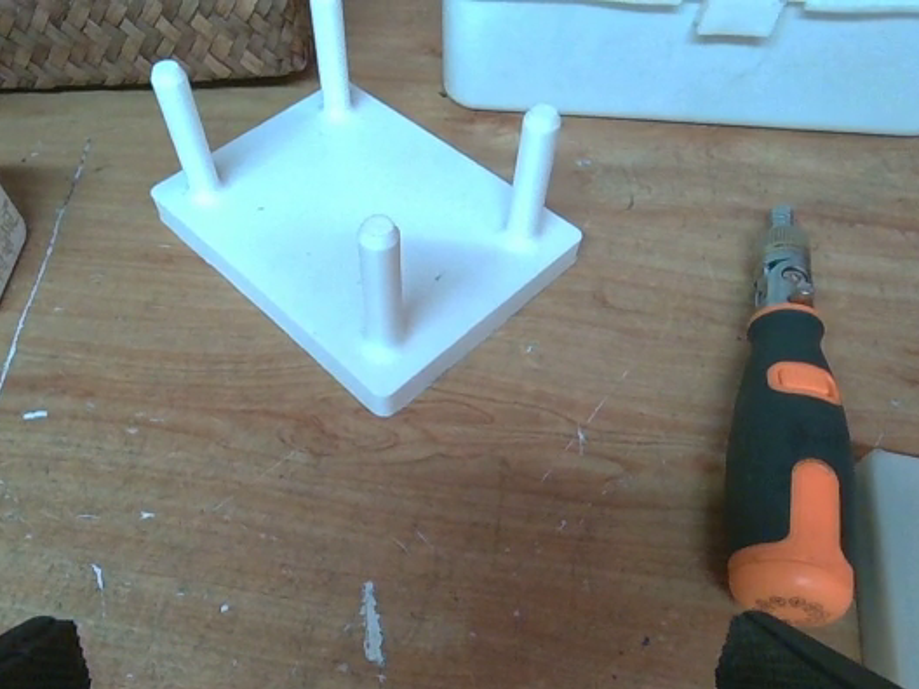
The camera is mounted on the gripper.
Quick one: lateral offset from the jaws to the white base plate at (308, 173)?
45 millimetres left
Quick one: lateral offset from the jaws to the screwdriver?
122 millimetres right
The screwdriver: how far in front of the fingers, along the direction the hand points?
114 millimetres
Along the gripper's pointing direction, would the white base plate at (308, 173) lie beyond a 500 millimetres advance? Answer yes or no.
no
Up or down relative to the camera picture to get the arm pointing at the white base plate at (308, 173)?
up
